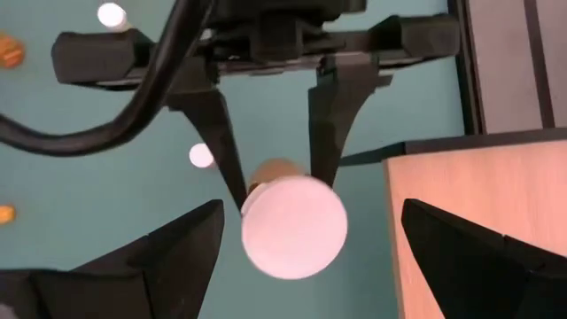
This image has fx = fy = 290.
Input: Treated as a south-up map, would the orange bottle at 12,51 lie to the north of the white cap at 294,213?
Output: no
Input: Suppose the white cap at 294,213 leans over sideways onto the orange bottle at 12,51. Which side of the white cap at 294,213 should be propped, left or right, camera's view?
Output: left
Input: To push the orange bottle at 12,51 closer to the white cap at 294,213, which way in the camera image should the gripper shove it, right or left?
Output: right
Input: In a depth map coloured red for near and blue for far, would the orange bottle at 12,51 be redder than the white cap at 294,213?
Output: no
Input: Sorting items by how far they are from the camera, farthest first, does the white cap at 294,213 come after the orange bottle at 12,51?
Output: yes
